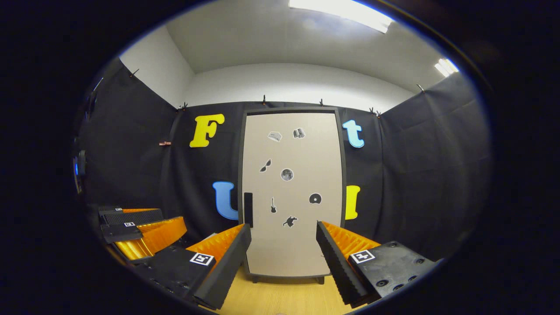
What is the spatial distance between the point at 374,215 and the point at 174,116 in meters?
2.06

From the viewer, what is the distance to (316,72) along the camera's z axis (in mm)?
1535

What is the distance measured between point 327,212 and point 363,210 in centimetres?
76.1

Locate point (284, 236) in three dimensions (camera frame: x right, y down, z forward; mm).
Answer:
(13, 272, 386)

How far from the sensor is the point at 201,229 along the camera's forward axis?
2.623ft

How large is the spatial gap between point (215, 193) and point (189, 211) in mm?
291

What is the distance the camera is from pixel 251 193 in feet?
1.39

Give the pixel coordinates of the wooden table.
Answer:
(280, 298)

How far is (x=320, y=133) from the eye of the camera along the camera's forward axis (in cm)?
46.0

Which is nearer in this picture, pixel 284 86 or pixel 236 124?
pixel 236 124

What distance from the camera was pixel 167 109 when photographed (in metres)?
0.89

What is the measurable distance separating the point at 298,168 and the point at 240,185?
0.19 meters

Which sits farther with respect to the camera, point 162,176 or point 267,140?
point 162,176

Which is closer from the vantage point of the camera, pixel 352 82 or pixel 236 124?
pixel 236 124

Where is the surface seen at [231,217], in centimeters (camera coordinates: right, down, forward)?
(-33.4, 44.1, 84.7)

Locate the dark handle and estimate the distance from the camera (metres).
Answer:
(248, 209), 0.406 metres

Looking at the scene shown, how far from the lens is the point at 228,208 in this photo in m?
0.86

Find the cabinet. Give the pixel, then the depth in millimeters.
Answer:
[291,193], 419 millimeters

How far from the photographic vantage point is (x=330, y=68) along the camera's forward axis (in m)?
1.55

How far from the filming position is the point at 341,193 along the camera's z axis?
0.40 m
